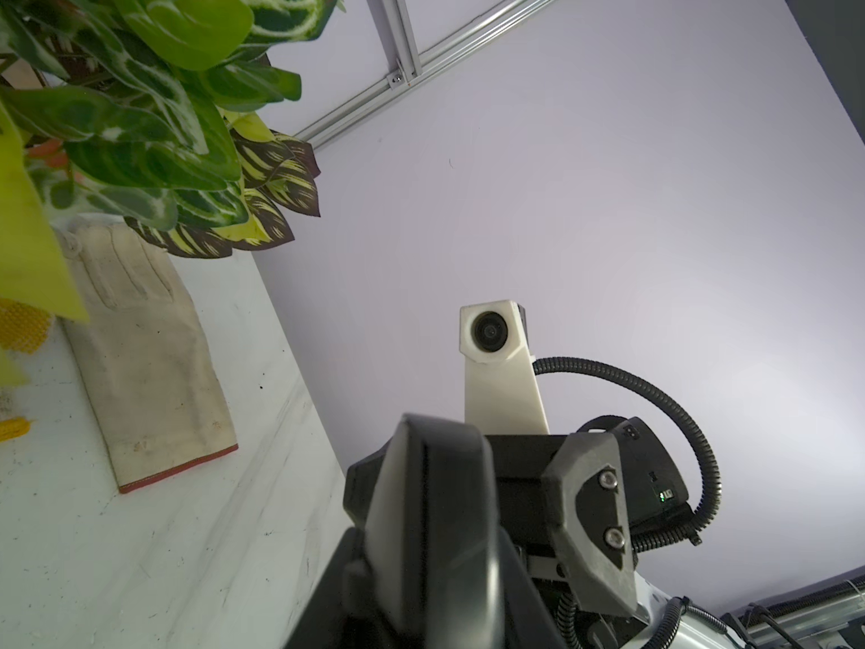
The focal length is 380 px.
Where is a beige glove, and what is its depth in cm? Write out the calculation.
Pixel: (141, 347)
Endpoints: (78, 364), (199, 323)
Span in the image = sqrt((199 - 78)^2 + (364 - 323)^2) = 128 px
Physical span ≈ 12.0 cm
Distance = focal length * physical span / span in the image = 380 * 12.0 / 128 = 35.6 cm
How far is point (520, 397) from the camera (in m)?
0.20
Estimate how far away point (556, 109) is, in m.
0.65
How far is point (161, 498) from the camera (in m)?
0.33
